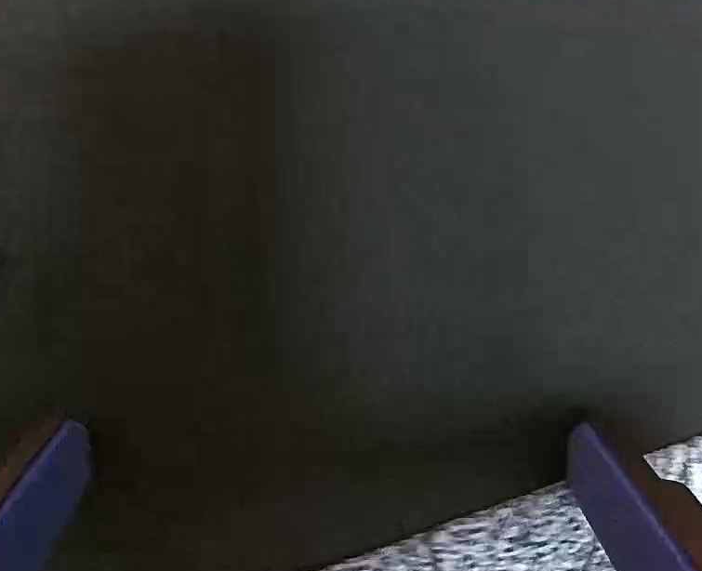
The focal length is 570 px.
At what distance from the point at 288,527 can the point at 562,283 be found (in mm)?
75

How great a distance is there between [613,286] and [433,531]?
0.208 ft

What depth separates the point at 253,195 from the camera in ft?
0.379

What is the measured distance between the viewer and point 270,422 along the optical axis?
0.111 meters

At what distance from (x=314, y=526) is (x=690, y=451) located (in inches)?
3.39

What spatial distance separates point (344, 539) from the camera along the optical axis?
0.111 meters

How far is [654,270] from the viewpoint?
0.376 ft

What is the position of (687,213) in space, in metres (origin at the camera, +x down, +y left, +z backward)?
(-0.015, -0.078, -0.116)

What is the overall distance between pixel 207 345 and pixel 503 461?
65 mm

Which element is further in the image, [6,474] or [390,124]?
[390,124]

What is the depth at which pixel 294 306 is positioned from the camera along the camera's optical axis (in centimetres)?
11.3

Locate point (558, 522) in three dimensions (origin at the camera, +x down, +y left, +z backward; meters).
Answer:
(0.052, -0.045, -0.112)

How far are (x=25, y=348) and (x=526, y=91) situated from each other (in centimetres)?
12.5

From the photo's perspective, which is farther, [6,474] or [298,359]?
[298,359]

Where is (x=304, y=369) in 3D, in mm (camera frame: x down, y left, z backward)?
(17, 9, -112)

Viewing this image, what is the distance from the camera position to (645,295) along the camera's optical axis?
0.114m

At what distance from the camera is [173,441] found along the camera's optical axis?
0.111 metres

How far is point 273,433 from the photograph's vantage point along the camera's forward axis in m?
0.111

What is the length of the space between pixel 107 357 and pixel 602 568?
0.118 metres

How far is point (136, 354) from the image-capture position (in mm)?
113
